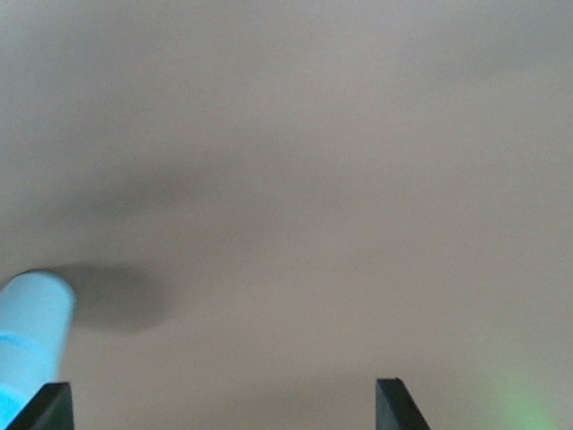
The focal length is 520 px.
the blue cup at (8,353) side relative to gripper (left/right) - left
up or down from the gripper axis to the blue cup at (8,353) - down
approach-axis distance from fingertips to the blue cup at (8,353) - 17.2 centimeters
